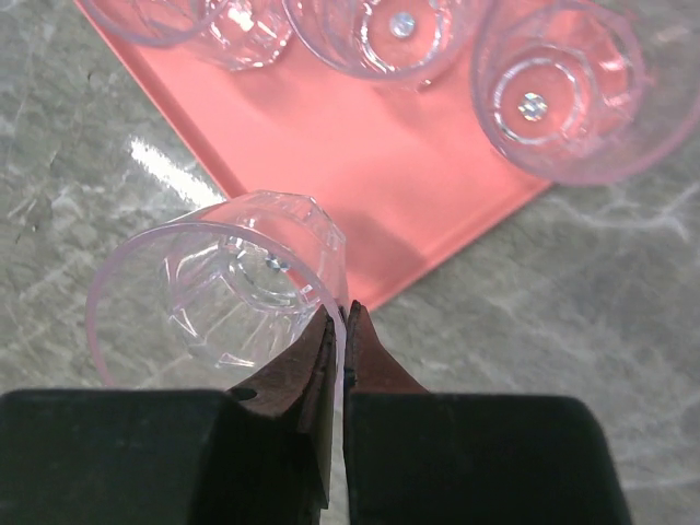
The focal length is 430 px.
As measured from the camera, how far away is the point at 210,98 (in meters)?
0.27

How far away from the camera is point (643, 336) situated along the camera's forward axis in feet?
0.84

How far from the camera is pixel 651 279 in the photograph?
0.815ft

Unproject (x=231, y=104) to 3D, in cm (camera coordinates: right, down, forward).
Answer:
(-7.9, -9.7, 26.6)

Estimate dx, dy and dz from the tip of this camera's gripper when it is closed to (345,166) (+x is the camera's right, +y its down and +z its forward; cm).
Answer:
(-0.3, -7.5, 11.3)

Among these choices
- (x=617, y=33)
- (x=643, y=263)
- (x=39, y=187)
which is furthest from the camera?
(x=39, y=187)

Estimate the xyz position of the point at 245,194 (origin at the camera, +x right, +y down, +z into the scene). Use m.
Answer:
(-0.072, -0.042, 0.275)

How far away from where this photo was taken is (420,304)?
0.28 metres

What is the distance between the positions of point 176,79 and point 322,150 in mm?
104

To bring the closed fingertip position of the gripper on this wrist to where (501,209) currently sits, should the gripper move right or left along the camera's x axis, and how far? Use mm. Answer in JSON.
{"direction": "right", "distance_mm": 88}

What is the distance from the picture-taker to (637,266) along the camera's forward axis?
248 millimetres

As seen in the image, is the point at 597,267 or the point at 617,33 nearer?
the point at 617,33

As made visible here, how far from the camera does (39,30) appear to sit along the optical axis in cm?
28.2

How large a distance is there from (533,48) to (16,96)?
337mm

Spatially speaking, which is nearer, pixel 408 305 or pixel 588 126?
pixel 588 126

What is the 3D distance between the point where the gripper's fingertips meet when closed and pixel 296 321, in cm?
7.2

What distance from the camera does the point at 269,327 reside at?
21.5 centimetres

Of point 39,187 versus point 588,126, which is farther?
point 39,187

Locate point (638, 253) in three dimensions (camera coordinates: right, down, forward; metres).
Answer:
(0.162, -0.004, 0.247)

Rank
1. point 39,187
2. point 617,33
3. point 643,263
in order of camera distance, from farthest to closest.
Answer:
point 39,187, point 643,263, point 617,33

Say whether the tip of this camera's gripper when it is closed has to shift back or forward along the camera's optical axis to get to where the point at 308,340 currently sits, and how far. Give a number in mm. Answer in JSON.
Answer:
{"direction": "back", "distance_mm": 43}

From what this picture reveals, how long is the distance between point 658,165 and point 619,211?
31 mm

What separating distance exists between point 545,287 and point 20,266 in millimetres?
376

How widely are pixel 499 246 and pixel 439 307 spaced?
0.05m

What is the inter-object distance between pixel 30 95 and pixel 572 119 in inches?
13.80

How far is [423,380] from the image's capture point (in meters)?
0.29

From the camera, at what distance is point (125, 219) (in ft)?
0.98
